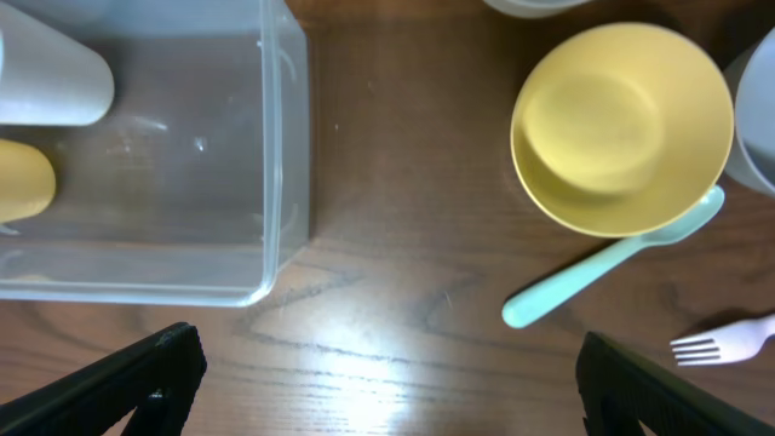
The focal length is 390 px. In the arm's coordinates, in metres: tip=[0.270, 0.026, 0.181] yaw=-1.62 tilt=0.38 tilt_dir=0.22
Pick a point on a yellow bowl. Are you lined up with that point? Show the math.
Yellow bowl: pixel (623, 121)
Spot straight below the gripper: (413, 248)
Error right in the image ≈ 0.139 m
Error up in the image ≈ 0.089 m
Image right, in the arm's axes = (cos(yaw), sin(yaw)) = (cos(-1.62), sin(-1.62)) = (-0.049, -0.999)
Image up, in the arm's axes = (-sin(yaw), cos(yaw)) = (0.999, -0.049)
Move = error right × image right + error up × image up = 0.139 × (-0.049, -0.999) + 0.089 × (0.999, -0.049) = (0.082, -0.143) m
Goal = tip + move = (0.270, 0.026) + (0.082, -0.143) = (0.352, -0.117) m
Distance to move = √(0.082² + (-0.143)²) = 0.165 m
Lined up (within 0.02 m)? 0.165 ≥ 0.02, so no
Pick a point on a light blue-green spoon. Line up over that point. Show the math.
Light blue-green spoon: pixel (550, 292)
Spot straight below the gripper: (413, 248)
Error right in the image ≈ 0.097 m
Error up in the image ≈ -0.028 m
Image right, in the arm's axes = (cos(yaw), sin(yaw)) = (cos(-1.62), sin(-1.62)) = (-0.049, -0.999)
Image up, in the arm's axes = (-sin(yaw), cos(yaw)) = (0.999, -0.049)
Move = error right × image right + error up × image up = 0.097 × (-0.049, -0.999) + (-0.028) × (0.999, -0.049) = (-0.033, -0.096) m
Goal = tip + move = (0.270, 0.026) + (-0.033, -0.096) = (0.237, -0.070) m
Distance to move = √((-0.033)² + (-0.096)²) = 0.102 m
Lined up before the move (within 0.02 m)? 0.102 ≥ 0.02, so no
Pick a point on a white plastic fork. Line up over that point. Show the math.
White plastic fork: pixel (728, 344)
Spot straight below the gripper: (413, 248)
Error right in the image ≈ 0.211 m
Error up in the image ≈ -0.059 m
Image right, in the arm's axes = (cos(yaw), sin(yaw)) = (cos(-1.62), sin(-1.62)) = (-0.049, -0.999)
Image up, in the arm's axes = (-sin(yaw), cos(yaw)) = (0.999, -0.049)
Move = error right × image right + error up × image up = 0.211 × (-0.049, -0.999) + (-0.059) × (0.999, -0.049) = (-0.069, -0.208) m
Goal = tip + move = (0.270, 0.026) + (-0.069, -0.208) = (0.201, -0.182) m
Distance to move = √((-0.069)² + (-0.208)²) = 0.219 m
Lined up before the move (within 0.02 m)? 0.219 ≥ 0.02, so no
